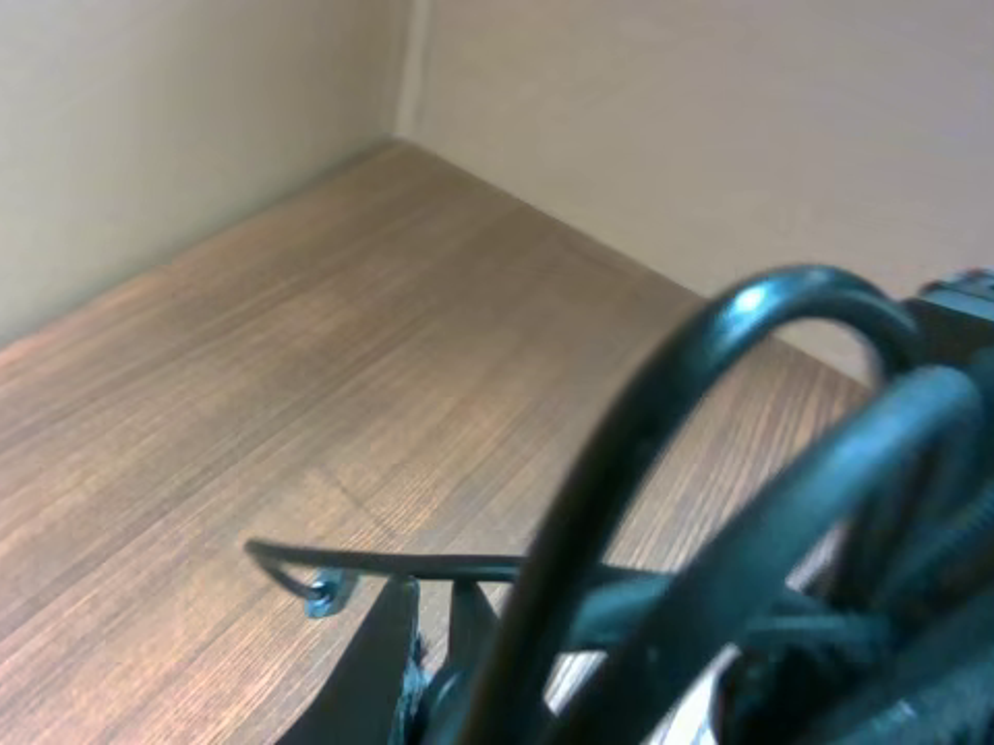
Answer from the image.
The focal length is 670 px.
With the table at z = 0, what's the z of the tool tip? 38.2cm
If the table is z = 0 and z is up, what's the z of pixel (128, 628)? 0.0cm
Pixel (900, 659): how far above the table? 39.9cm
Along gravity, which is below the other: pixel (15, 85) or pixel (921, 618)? pixel (15, 85)
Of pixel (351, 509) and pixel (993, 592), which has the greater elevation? pixel (993, 592)
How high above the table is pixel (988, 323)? 41.2cm
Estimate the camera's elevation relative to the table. 47.5cm
